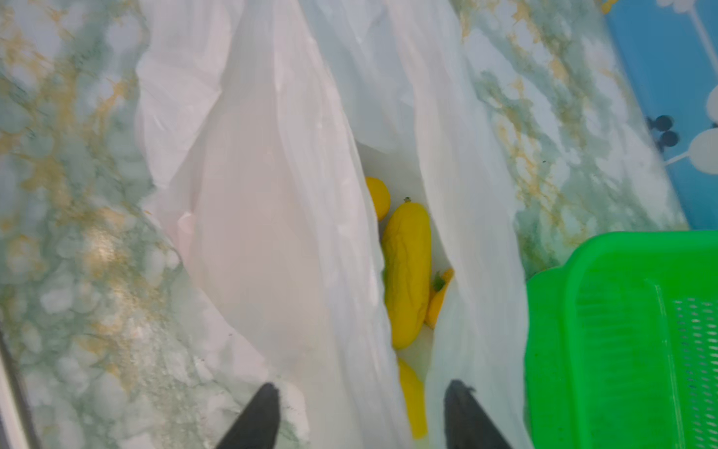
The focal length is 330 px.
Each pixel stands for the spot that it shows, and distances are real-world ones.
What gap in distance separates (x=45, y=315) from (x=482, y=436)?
0.327 m

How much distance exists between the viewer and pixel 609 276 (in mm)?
380

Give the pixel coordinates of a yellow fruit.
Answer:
(414, 405)

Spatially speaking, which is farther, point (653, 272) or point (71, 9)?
point (653, 272)

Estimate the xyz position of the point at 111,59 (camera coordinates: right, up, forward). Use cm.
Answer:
(-21.9, 13.7, 28.5)

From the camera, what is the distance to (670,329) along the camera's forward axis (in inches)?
15.27

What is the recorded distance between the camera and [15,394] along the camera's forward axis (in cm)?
24.9

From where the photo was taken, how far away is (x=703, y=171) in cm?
42.2

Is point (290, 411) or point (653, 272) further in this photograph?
point (653, 272)

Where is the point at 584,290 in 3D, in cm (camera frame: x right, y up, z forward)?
(25.3, -6.9, 37.1)

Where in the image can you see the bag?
(270,182)

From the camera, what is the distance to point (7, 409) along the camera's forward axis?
24.7 centimetres

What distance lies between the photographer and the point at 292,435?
0.291 metres

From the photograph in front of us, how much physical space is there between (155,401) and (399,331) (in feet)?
0.677

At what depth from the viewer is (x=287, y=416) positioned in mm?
291

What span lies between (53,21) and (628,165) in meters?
0.626

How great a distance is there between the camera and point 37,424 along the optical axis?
0.251m

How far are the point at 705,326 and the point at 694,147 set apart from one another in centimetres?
21.6

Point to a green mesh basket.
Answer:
(678, 374)

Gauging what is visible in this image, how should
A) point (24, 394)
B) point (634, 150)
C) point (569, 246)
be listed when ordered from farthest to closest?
point (634, 150), point (569, 246), point (24, 394)
